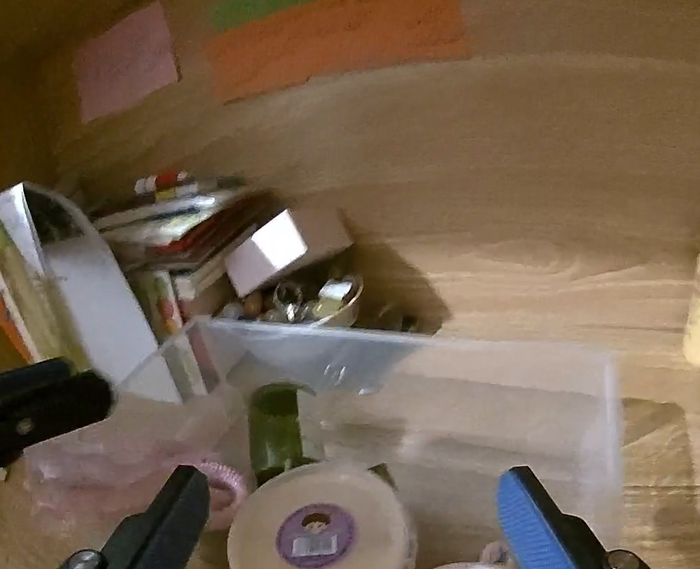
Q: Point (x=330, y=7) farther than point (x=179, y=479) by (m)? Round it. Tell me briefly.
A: Approximately 0.18m.
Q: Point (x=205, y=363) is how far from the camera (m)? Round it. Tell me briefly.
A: Estimated at 0.29m.
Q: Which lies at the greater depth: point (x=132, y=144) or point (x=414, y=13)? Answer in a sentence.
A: That would be point (x=132, y=144).
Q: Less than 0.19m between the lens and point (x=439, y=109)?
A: Nope
